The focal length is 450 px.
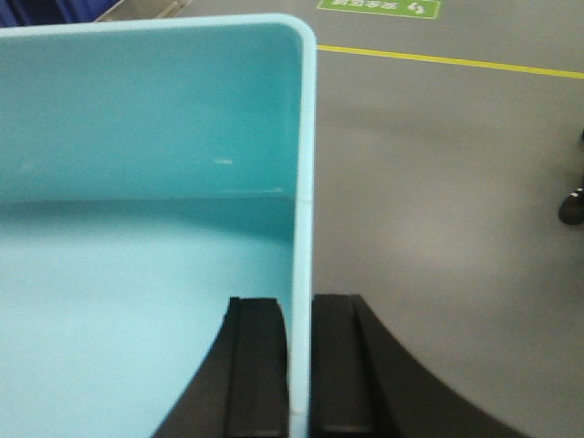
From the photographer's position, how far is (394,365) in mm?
86

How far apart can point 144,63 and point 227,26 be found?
1.27 inches

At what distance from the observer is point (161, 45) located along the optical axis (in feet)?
0.511

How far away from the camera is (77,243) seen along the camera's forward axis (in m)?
0.230

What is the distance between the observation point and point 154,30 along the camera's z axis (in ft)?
0.504

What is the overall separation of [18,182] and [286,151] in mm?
138

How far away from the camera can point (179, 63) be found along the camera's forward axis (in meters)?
0.158

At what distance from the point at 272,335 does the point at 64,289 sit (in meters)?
0.155

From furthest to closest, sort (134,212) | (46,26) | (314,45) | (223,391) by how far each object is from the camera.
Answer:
1. (134,212)
2. (46,26)
3. (314,45)
4. (223,391)

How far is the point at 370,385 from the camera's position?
0.283ft

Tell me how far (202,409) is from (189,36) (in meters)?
0.122

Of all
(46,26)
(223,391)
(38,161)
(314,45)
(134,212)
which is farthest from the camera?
(134,212)

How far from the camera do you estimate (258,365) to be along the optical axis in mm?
90

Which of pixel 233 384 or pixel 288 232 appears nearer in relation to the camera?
pixel 233 384

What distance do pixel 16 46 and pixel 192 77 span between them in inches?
2.42

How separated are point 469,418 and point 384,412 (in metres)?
0.013

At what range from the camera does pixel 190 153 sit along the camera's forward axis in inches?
7.82

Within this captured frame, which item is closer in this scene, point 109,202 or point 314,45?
point 314,45

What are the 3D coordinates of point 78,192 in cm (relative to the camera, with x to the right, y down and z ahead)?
(-10.9, -0.5, 23.6)

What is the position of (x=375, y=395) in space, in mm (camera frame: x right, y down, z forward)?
(15, 34, 82)

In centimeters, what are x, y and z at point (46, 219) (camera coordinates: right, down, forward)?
(-13.2, 0.9, 24.9)

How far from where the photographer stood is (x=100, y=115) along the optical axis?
17.8cm

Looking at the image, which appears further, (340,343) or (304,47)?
(304,47)
